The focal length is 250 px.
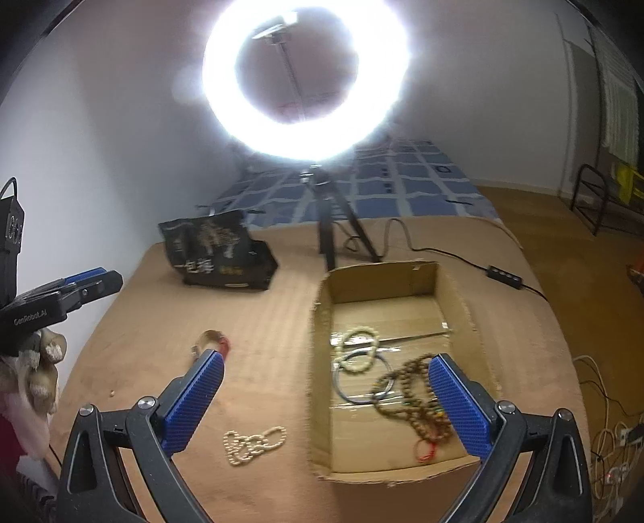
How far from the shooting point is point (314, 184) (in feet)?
1.108

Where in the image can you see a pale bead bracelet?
(358, 350)

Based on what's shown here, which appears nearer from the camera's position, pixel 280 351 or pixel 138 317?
pixel 280 351

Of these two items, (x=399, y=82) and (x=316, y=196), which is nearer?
(x=399, y=82)

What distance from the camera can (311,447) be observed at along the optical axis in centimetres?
17.4

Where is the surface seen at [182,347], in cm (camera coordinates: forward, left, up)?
(35.8, 23.7, -11.5)

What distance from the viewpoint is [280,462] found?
0.214 meters

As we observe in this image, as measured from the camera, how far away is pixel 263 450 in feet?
0.736

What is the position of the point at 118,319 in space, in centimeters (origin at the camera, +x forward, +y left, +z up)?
(44.1, 49.5, -9.6)

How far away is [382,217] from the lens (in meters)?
0.577

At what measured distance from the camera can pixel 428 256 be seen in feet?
1.401

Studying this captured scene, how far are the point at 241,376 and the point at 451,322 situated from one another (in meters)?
0.288

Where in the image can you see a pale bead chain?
(254,441)

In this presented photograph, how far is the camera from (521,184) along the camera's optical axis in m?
1.266

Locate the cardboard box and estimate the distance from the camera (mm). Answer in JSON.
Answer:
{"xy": [319, 381], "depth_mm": 242}

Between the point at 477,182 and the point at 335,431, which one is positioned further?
the point at 477,182

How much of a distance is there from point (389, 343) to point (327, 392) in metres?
0.104

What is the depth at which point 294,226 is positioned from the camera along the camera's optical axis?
0.592 metres

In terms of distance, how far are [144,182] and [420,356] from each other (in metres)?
0.859

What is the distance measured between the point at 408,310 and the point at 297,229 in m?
0.343
